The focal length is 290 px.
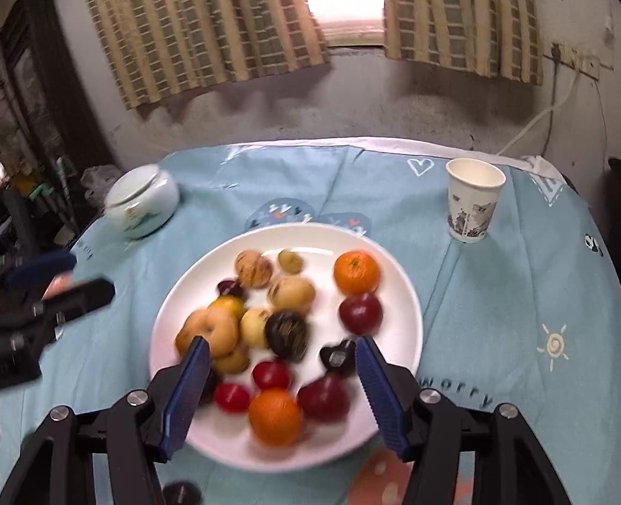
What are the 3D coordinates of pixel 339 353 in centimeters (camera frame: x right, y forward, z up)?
(2.4, 21.3, -7.9)

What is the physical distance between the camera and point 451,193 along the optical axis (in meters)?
0.290

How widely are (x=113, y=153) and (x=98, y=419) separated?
172.1 cm

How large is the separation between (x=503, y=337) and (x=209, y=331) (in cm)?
26.5

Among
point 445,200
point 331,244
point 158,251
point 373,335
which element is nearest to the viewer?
point 373,335

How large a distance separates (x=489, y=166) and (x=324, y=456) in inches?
13.23

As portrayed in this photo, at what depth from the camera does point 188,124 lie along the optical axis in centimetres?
106.7

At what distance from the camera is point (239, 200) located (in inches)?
16.55

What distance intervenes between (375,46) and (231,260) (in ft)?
2.620

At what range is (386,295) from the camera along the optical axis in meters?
0.262

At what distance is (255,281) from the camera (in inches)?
11.20

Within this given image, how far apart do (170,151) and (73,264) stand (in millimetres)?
1240

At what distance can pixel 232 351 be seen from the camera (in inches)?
8.99

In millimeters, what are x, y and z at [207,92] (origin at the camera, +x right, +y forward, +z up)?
(-385, 944, 633)

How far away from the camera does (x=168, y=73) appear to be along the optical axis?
832 mm

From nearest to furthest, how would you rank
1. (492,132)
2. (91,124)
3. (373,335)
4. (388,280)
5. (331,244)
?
(373,335) < (388,280) < (331,244) < (492,132) < (91,124)

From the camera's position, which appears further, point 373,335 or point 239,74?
point 239,74

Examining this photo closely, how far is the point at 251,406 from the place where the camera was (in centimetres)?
18.3

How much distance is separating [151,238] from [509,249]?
0.514m

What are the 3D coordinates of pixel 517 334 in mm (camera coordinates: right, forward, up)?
(202, 214, -74)

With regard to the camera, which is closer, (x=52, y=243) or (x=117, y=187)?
(x=117, y=187)

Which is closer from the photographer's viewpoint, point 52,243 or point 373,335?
point 373,335

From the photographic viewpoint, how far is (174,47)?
77.9 centimetres
